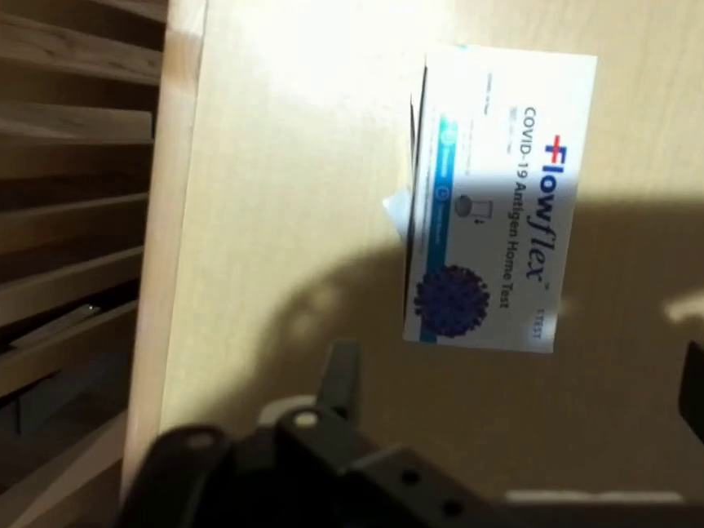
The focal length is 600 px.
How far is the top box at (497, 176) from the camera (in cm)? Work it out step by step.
Real size ≈ 16.3 cm
Endpoints: (480, 348), (511, 50)
Size in pixels = √((511 − 480)² + (348 − 50)²) = 300 px
Distance from the camera = focal length × real size / size in pixels = 600 × 16.3 / 300 = 32.6 cm
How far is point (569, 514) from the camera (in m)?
0.093
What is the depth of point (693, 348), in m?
0.155
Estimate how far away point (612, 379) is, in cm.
35.1
